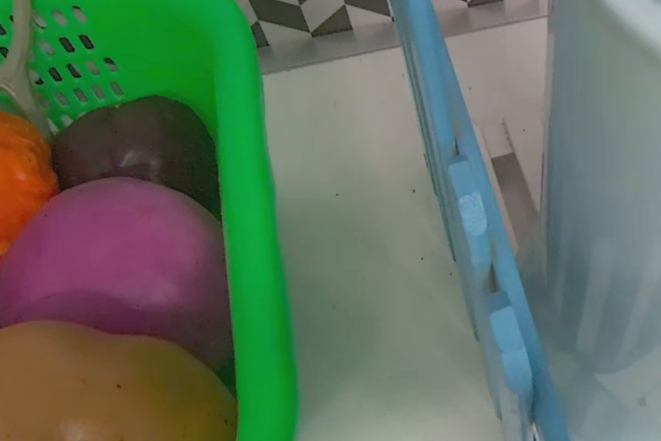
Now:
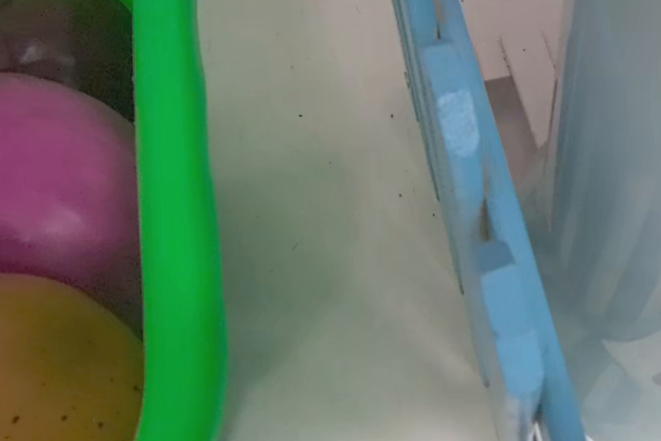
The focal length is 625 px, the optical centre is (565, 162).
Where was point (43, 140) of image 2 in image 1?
[147, 229]
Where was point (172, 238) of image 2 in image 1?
[257, 302]
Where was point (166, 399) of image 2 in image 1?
[258, 425]
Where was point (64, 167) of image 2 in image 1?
[163, 249]
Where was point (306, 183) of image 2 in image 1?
[343, 251]
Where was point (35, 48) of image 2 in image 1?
[132, 154]
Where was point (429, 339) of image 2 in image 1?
[451, 380]
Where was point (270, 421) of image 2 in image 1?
out of view
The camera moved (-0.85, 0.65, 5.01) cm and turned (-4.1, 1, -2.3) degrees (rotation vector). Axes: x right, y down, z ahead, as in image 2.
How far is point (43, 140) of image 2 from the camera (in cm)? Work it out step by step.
Same point in image 1: (147, 229)
Lens distortion: small
Corrected for the turn = (147, 229) rotated by (4.1, -1, 2.3) degrees = (131, 167)
Shift in x = 131 - 43 = 88 px
Pixels from centre = 131 - 565 = -434 px
Depth = (focal length * move right - pixels from centre * move ahead) / shift = (625 * (-0.85) - (-434) * 5.01) / 88 = (-531.25 - (-2174.34)) / 88 = 1643.09 / 88 = 18.7 cm
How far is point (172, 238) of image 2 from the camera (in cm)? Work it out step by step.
Same point in image 1: (257, 302)
Lens distortion: small, but non-square pixels can throw off triangulation
Depth: about 15.4 cm
